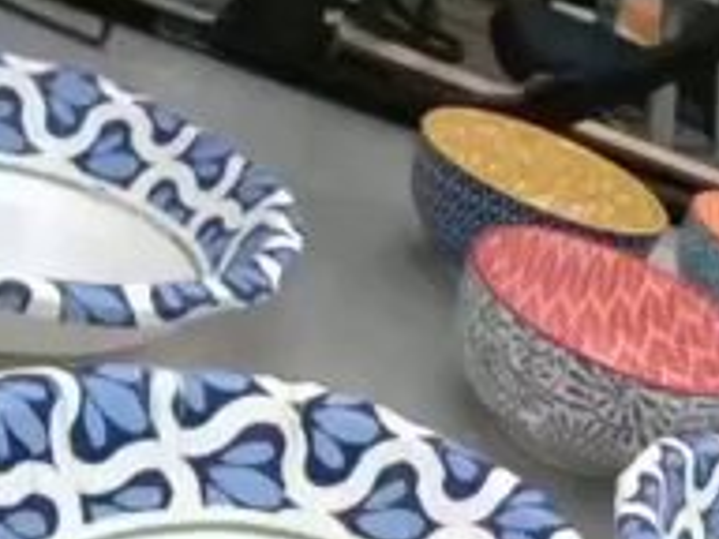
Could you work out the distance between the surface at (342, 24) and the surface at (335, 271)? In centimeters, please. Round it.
28

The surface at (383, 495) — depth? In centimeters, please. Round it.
35

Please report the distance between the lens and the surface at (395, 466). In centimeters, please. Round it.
35

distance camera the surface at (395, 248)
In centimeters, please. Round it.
59

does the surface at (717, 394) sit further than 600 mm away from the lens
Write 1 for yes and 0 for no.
0

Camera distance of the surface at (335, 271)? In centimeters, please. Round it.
54

